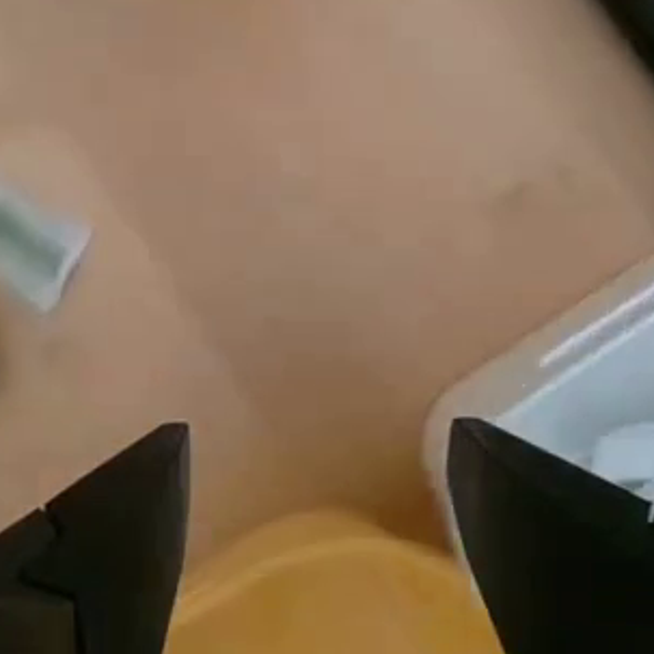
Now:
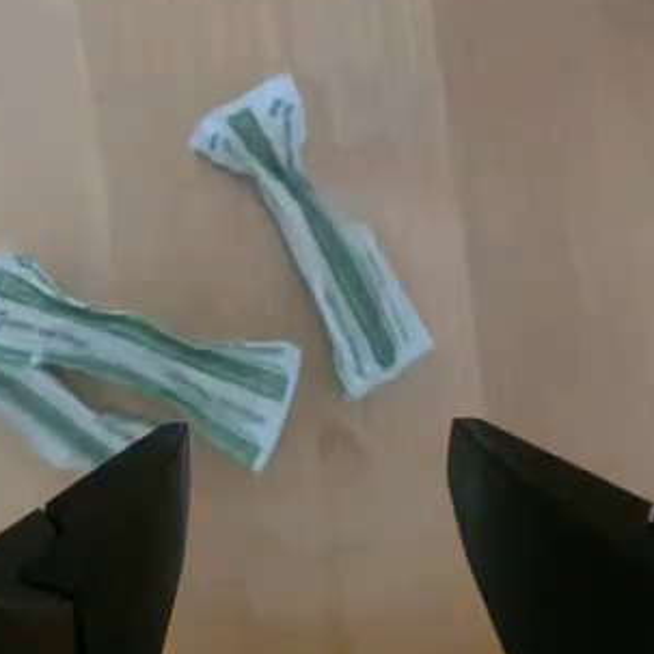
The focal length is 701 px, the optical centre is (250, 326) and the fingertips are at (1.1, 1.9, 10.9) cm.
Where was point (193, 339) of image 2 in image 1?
out of view
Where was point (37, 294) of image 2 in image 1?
out of view
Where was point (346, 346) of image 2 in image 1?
[17, 273]
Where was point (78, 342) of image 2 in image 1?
out of view
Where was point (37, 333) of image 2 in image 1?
out of view
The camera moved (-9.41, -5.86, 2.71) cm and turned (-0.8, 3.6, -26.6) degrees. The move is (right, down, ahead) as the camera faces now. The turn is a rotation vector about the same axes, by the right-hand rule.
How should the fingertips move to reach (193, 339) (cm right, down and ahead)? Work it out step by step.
In image 1: out of view, so can't triangulate
Estimated depth ~ 18.5 cm
Right of the camera = (x - centre x) * depth / focal length = (193 - 250) * 18.5 / 701 = -1.5 cm
Down from the camera = (y - centre y) * depth / focal length = (339 - 326) * 18.5 / 701 = 0.3 cm
From the fingertips = (right, down, depth) - fingertips = (-1.5, 0.3, 18.5) - (1.1, 1.9, 10.9) = (-2.6, -1.6, 7.6) cm
Would closing now pinch that exact spot? no
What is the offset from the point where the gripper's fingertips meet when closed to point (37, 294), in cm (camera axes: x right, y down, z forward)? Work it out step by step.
In image 1: out of view, so can't triangulate
Estimated depth ~ 17.7 cm
Right of the camera = (x - centre x) * depth / focal length = (37 - 250) * 17.7 / 701 = -5.4 cm
Down from the camera = (y - centre y) * depth / focal length = (294 - 326) * 17.7 / 701 = -0.8 cm
From the fingertips = (right, down, depth) - fingertips = (-5.4, -0.8, 17.7) - (1.1, 1.9, 10.9) = (-6.5, -2.7, 6.8) cm
Would closing now pinch that exact spot? no
